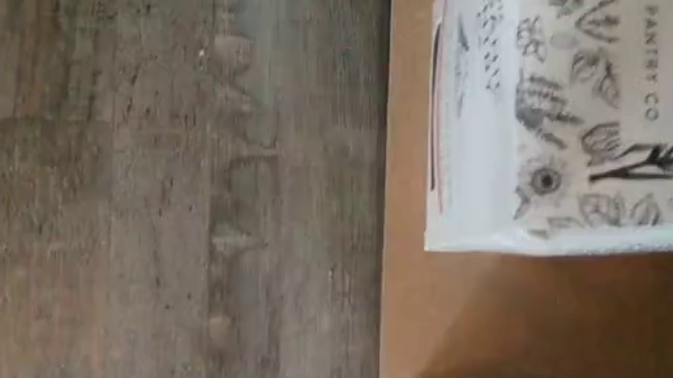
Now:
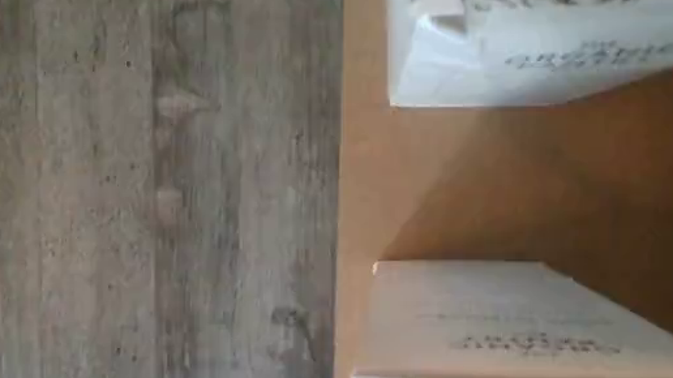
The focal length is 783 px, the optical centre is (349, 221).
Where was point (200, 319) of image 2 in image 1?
out of view
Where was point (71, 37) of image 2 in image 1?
[141, 186]
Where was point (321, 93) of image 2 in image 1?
[353, 234]
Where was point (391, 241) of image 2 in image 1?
[425, 363]
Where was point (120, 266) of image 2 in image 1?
out of view
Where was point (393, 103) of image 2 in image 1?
[427, 248]
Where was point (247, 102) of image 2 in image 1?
[290, 241]
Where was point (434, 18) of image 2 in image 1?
[529, 230]
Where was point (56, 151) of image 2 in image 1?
[123, 283]
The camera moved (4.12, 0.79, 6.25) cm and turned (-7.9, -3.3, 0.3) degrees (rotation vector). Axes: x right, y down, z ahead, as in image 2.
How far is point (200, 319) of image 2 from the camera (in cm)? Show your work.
Same point in image 1: out of view, so can't triangulate
Depth by eye ≈ 38.4 cm
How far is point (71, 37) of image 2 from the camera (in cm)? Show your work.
Same point in image 1: (141, 186)
Lens distortion: small
Corrected for the turn = (141, 186) rotated by (7.9, 3.3, -0.3) degrees = (185, 79)
Disparity in x = 185 - 71 = 114 px
Pixels from centre = 185 - 349 = -164 px
Depth = (focal length * move right - pixels from centre * move ahead) / disparity = (783 * 4.12 - (-164) * 6.25) / 114 = (3225.96 - (-1025)) / 114 = 4250.96 / 114 = 37.3 cm
